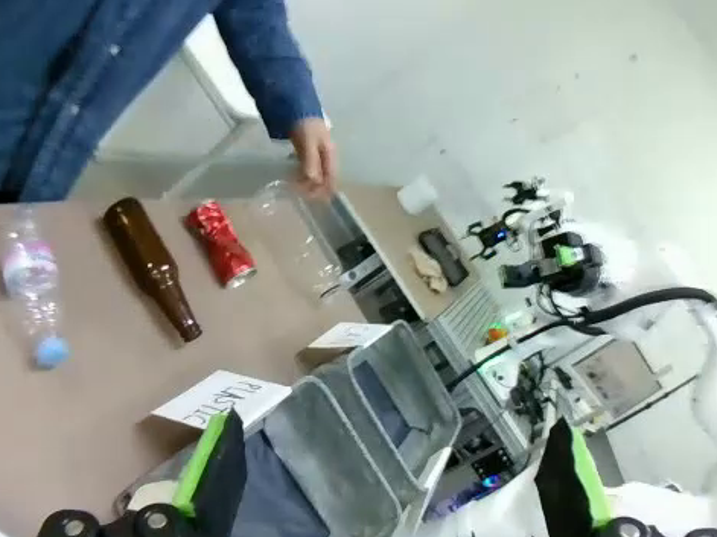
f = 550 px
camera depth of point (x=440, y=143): 350.1 cm.
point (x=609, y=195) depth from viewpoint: 314.7 cm.
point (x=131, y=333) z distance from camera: 59.4 cm.
